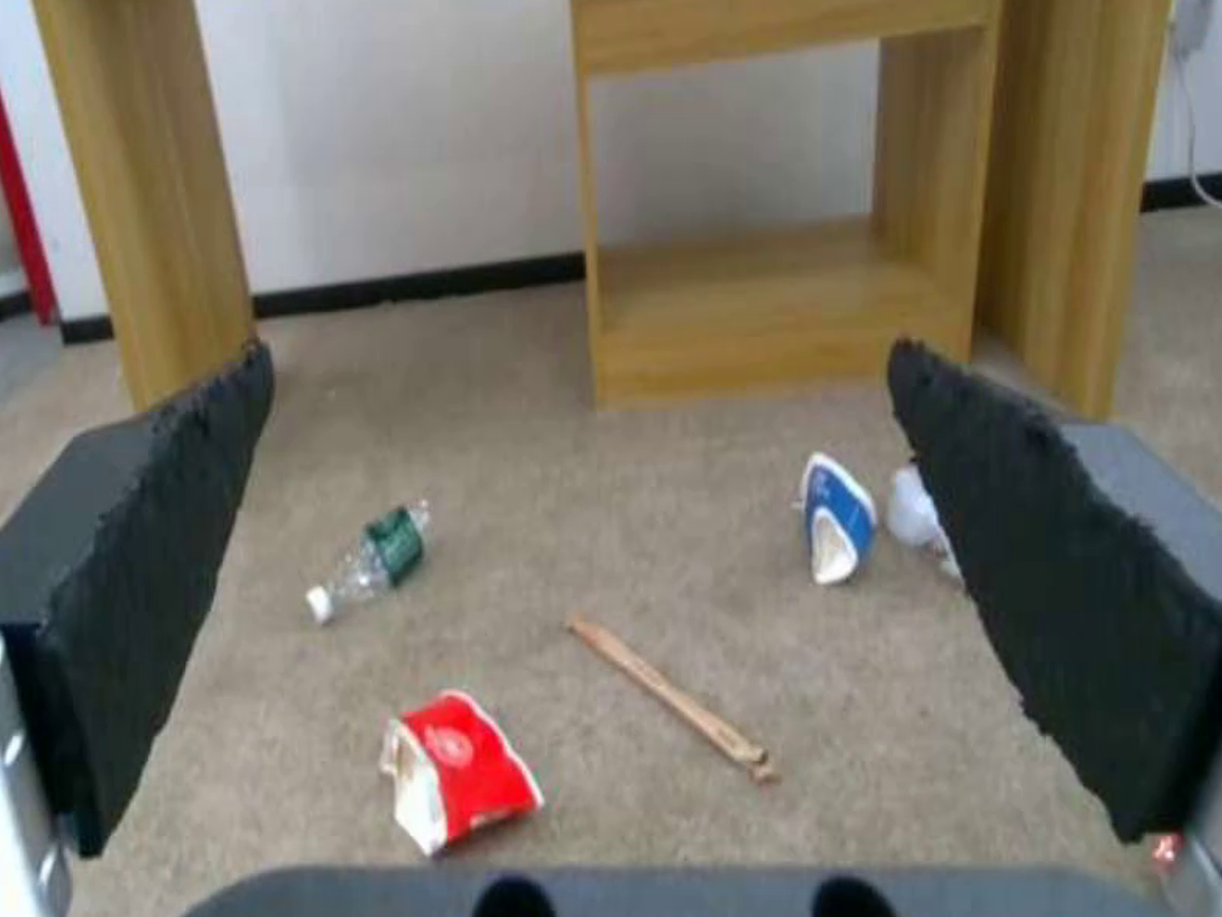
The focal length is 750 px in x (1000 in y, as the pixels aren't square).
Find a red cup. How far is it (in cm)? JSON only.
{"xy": [455, 768], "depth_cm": 66.0}
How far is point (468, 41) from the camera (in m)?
1.552
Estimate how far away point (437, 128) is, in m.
1.602
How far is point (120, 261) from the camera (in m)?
1.041
